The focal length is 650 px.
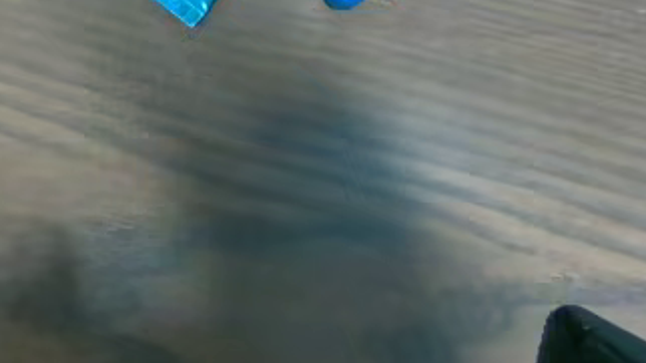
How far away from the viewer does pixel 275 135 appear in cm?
19.4

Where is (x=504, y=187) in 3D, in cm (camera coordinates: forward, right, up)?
(20.5, 5.2, -0.1)

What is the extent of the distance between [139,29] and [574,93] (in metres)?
0.141

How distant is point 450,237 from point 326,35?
2.87 inches

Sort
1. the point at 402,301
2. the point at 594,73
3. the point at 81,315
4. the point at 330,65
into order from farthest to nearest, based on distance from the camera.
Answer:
the point at 594,73, the point at 330,65, the point at 402,301, the point at 81,315

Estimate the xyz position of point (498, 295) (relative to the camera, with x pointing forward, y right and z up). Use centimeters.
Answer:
(19.3, 4.7, -3.1)

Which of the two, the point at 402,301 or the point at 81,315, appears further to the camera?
the point at 402,301

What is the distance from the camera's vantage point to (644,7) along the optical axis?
0.799 ft

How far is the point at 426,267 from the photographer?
19.1cm

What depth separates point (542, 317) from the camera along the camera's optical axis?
0.194 m

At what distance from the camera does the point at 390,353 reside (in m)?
0.180

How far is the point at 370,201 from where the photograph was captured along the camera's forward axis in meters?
0.194

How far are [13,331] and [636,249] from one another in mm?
176

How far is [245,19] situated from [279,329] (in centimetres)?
9.7

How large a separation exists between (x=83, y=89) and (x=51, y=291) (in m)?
0.060

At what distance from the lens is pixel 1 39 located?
0.602 feet

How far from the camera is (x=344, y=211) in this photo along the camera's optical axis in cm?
19.1

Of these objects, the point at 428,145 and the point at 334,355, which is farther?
the point at 428,145

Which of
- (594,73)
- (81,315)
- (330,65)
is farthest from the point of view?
(594,73)

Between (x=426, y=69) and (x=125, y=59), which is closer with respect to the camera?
(x=125, y=59)

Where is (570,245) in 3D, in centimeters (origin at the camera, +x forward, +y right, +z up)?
(20.3, 7.0, -1.8)

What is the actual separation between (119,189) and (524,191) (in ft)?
0.391

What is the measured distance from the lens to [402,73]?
211mm
